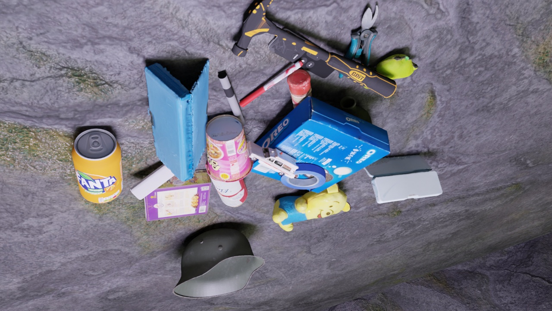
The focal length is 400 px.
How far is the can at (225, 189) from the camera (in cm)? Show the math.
Edges: (210, 173), (245, 201)
Actual size across the view: about 10.0 cm
Apparent size = sqrt((245 - 210)^2 + (201 - 173)^2) = 45 px
Depth = focal length * actual size / apparent size = 400 * 10.0 / 45 = 88.9 cm
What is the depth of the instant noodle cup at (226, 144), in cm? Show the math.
Edges: (228, 114), (228, 181)
Actual size across the view: about 13.0 cm
Apparent size = 181 - 114 = 67 px
Depth = focal length * actual size / apparent size = 400 * 13.0 / 67 = 77.6 cm
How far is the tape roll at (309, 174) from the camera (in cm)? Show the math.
Edges: (281, 176), (325, 180)
Actual size across the view: about 9.4 cm
Apparent size = sqrt((325 - 281)^2 + (180 - 176)^2) = 44 px
Depth = focal length * actual size / apparent size = 400 * 9.4 / 44 = 85.5 cm
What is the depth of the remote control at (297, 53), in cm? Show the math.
Edges: (272, 38), (333, 70)
Actual size across the view: about 11.8 cm
Apparent size = sqrt((333 - 272)^2 + (70 - 38)^2) = 69 px
Depth = focal length * actual size / apparent size = 400 * 11.8 / 69 = 68.4 cm
